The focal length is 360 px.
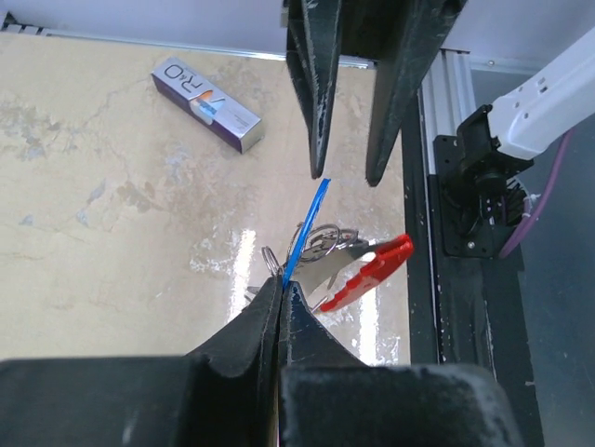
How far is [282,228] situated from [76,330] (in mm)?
286

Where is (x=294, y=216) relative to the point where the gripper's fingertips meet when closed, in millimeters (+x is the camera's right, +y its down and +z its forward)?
(-5, -39, 369)

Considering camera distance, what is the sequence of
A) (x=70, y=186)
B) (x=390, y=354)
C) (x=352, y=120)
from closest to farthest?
(x=390, y=354) → (x=70, y=186) → (x=352, y=120)

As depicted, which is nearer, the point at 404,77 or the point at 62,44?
the point at 404,77

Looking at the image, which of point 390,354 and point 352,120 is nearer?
point 390,354

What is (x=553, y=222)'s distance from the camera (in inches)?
20.93

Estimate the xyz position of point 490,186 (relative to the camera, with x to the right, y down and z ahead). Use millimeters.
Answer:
(227, -48, 437)

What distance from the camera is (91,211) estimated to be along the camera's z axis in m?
0.500

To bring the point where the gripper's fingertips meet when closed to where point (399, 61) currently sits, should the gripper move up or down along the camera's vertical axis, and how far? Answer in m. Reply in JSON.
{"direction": "up", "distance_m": 0.094}

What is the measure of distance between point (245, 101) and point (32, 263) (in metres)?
0.381

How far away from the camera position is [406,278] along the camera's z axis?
19.39 inches

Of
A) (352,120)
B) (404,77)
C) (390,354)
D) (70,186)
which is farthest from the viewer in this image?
(352,120)

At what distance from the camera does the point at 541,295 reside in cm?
48.6

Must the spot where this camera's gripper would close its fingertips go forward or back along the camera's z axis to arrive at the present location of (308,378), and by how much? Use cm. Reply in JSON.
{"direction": "back", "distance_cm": 11.5}

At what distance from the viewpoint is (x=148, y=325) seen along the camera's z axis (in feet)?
1.466

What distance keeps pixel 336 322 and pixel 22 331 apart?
0.383 meters

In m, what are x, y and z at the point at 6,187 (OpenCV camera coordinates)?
(-0.420, -0.055, 0.505)

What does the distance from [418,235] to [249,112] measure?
305mm

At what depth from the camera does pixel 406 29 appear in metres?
0.148

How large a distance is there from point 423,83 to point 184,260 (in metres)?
0.493

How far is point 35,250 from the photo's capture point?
18.67 inches

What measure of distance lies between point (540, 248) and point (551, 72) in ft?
0.872

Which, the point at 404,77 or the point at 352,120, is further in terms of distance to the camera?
the point at 352,120

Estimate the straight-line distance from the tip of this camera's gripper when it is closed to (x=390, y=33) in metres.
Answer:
0.130

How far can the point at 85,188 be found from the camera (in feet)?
1.681

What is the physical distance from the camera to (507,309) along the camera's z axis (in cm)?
47.6

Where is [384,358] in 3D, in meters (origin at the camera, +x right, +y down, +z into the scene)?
(0.101, 0.164, 0.450)
